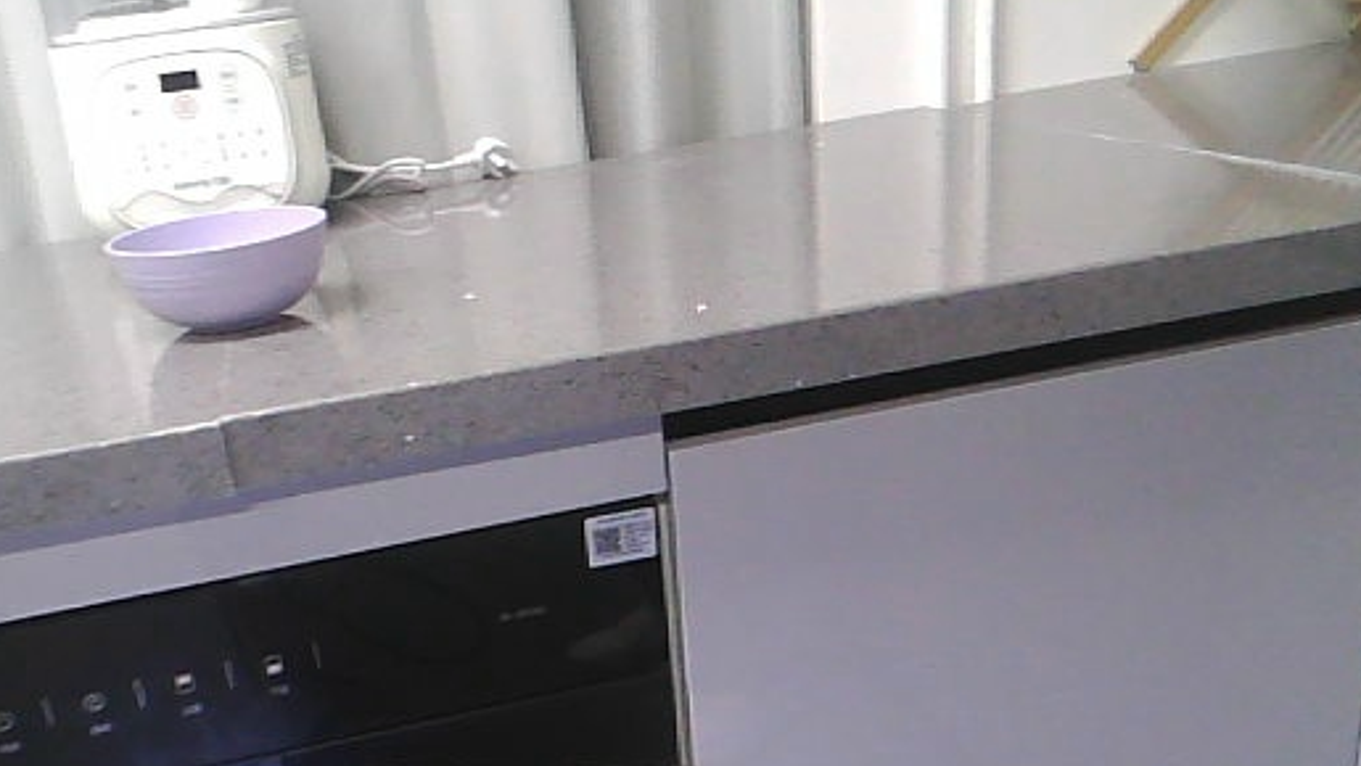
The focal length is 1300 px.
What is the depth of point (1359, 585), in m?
0.835
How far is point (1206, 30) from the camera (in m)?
1.347
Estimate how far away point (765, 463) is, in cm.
72.4
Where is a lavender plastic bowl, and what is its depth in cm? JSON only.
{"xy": [231, 270], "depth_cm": 76.1}
